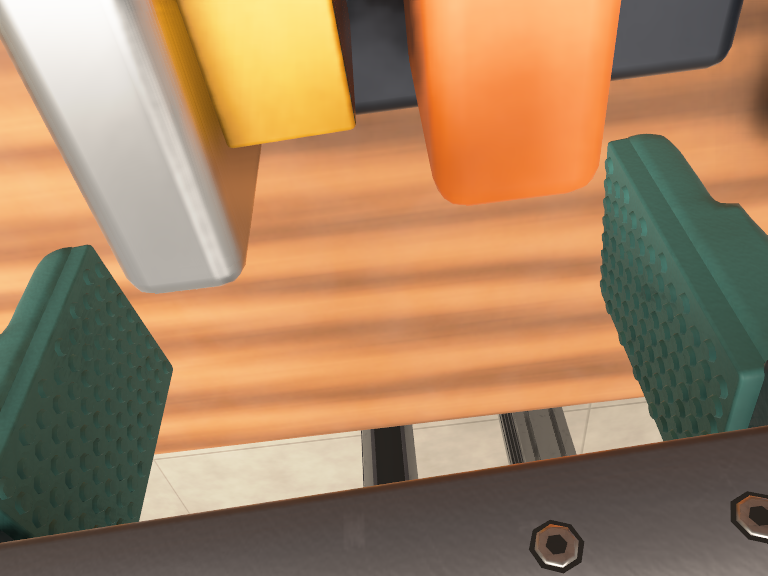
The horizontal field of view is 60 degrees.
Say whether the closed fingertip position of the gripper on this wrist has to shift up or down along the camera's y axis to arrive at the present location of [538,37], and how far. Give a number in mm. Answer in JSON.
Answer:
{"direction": "up", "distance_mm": 57}

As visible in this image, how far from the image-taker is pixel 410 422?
1.623ft

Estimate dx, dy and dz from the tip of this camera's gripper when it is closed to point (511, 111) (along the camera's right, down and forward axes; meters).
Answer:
(0.038, -0.043, 0.043)

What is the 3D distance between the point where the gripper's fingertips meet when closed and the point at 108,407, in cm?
5.3

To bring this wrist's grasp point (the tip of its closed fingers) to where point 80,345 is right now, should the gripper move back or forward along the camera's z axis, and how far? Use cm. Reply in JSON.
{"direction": "back", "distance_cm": 1.8}

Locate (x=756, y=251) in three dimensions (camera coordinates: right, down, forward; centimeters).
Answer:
(5.0, -0.5, 8.8)

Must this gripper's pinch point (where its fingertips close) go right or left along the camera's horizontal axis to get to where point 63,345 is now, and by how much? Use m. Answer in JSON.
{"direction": "left", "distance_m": 0.048}

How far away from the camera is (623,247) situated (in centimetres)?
11.5

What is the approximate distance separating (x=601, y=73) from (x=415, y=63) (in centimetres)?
6.6

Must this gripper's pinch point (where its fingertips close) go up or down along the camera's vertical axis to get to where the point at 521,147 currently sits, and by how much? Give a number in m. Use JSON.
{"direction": "up", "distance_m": 0.035}

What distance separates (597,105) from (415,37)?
5.8 cm

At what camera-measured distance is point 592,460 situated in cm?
6.5

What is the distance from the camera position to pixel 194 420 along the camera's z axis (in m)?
0.476

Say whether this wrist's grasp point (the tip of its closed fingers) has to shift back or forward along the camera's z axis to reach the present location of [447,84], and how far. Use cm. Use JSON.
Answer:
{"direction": "forward", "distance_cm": 3.8}

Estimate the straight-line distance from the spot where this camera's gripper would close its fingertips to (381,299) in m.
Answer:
0.272

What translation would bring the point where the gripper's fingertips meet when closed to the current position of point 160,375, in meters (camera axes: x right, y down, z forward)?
(-0.043, 0.022, 0.008)

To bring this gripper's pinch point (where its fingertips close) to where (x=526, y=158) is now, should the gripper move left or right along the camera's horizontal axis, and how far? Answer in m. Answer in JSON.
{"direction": "right", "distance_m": 0.044}

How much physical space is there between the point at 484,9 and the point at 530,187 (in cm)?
5.5

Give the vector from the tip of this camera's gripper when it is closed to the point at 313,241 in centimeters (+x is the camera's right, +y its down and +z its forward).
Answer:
(-3.5, -2.2, 23.7)

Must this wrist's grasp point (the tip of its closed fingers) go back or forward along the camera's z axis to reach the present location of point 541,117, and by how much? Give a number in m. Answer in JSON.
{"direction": "forward", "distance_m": 0.045}
